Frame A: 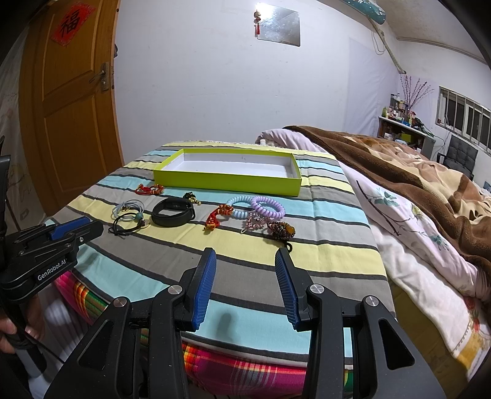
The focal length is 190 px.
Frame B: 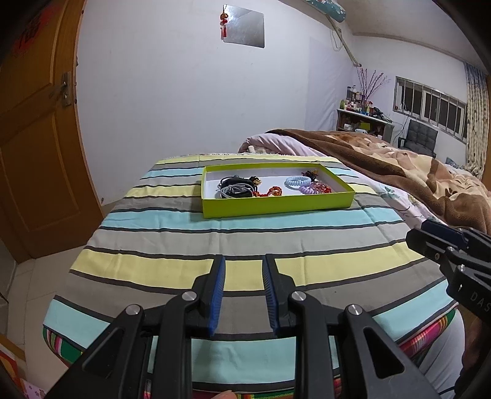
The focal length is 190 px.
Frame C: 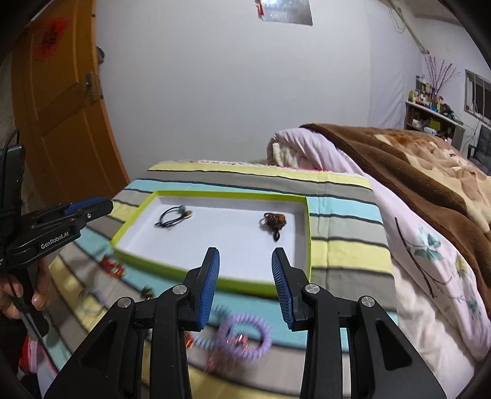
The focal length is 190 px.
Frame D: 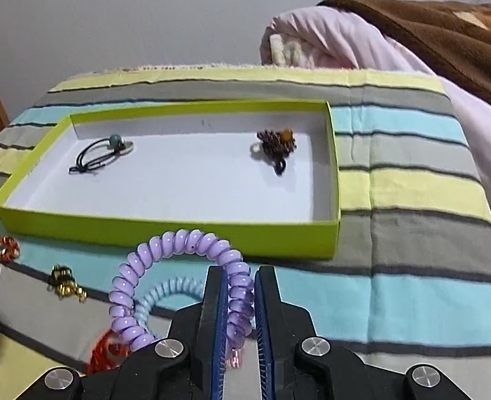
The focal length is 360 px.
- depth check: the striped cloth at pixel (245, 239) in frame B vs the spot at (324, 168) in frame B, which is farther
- The spot at (324, 168) in frame B
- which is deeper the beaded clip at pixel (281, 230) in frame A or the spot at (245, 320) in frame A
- The beaded clip at pixel (281, 230) in frame A
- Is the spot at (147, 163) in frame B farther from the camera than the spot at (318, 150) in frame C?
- Yep
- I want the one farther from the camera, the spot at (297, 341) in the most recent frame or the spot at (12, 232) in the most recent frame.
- The spot at (12, 232) in the most recent frame
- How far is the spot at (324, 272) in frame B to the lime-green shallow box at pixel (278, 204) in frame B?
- 13.2 centimeters
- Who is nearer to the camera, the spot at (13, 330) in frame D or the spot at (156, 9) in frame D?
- The spot at (13, 330) in frame D
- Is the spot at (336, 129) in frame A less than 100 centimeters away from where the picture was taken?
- Nope
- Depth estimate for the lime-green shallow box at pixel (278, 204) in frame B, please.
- 29.4 centimeters
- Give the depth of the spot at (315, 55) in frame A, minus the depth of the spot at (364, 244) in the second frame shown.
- 95.2 centimeters
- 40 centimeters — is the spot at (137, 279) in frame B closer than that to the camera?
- Yep
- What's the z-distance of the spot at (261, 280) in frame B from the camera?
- 20.0 centimeters
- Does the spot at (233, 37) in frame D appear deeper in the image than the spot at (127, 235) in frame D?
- Yep
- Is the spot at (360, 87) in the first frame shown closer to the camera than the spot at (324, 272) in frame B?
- Nope
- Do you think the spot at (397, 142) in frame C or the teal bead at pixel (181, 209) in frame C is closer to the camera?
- The teal bead at pixel (181, 209) in frame C
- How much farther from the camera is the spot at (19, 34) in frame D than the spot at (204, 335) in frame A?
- 91.4 centimeters
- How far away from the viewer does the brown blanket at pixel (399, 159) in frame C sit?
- 42.7 centimeters
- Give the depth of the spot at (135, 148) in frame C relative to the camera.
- 117.7 centimeters
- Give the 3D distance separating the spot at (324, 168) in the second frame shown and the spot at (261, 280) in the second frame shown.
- 32.2 centimeters
